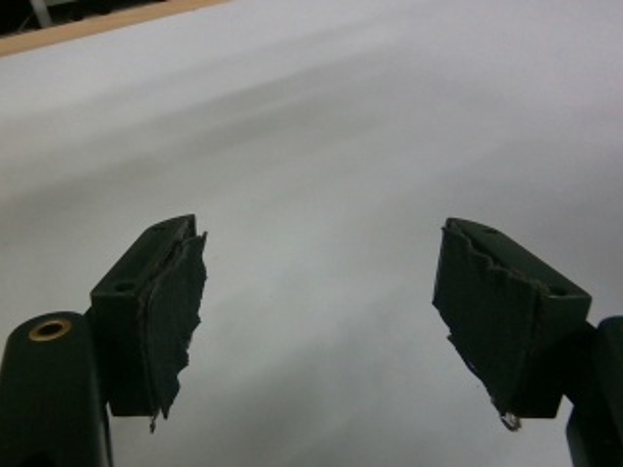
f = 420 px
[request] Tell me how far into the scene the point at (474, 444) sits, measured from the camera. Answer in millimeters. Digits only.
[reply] 149
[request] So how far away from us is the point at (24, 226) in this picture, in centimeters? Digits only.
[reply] 20.6
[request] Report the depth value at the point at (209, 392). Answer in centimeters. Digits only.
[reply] 15.5
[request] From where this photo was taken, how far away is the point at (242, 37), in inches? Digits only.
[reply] 14.2
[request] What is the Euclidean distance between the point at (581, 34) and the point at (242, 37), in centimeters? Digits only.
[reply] 29.3
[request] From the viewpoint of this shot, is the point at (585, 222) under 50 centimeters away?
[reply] yes
